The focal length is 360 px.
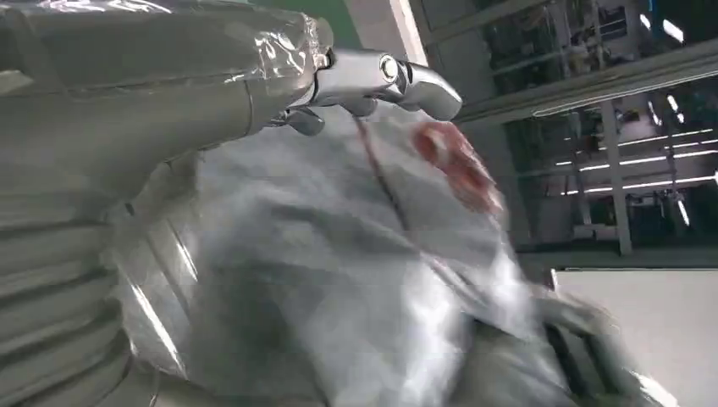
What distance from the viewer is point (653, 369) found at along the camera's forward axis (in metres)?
2.118

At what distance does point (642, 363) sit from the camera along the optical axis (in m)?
2.136

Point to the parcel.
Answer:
[356, 281]
